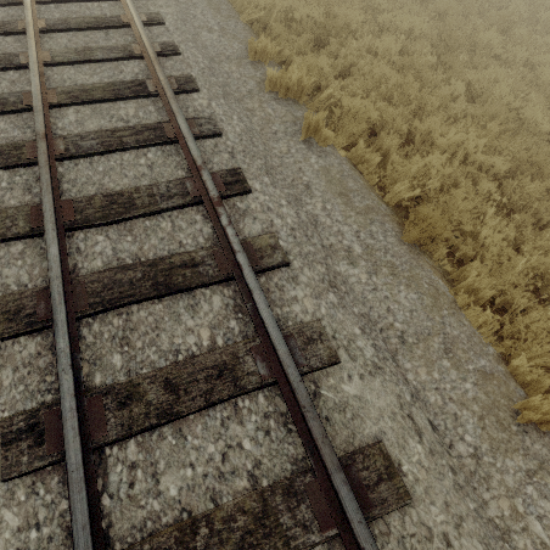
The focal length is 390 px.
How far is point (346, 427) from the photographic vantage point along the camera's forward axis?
10.1 feet

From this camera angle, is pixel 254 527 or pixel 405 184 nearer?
pixel 254 527

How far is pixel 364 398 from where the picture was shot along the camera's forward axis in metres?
3.24

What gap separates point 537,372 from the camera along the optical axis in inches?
157

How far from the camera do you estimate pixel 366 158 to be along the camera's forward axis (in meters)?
5.43

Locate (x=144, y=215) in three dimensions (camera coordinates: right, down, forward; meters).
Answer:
(-1.32, -0.60, 3.75)

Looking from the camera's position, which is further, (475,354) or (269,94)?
(269,94)

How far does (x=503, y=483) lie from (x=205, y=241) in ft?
9.99

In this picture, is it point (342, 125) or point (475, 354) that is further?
point (342, 125)

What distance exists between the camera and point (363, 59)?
7.29 meters

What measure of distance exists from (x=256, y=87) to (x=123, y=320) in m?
4.14

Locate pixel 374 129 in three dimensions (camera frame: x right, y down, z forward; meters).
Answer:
(1.61, -2.42, 6.41)

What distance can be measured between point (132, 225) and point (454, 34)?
742 cm

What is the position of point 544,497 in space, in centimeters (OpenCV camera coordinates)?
(195, 160, 328)

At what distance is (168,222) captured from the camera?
3.80 meters

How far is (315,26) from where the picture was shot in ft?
25.8

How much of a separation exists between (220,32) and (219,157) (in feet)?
11.4

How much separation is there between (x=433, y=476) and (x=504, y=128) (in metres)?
5.48

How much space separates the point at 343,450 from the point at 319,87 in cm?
607

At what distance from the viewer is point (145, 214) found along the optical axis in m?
3.75

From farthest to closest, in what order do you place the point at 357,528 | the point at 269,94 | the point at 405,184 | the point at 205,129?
the point at 269,94, the point at 405,184, the point at 205,129, the point at 357,528

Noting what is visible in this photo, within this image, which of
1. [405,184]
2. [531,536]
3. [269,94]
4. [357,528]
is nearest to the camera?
[357,528]

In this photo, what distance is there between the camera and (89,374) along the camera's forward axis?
291 cm
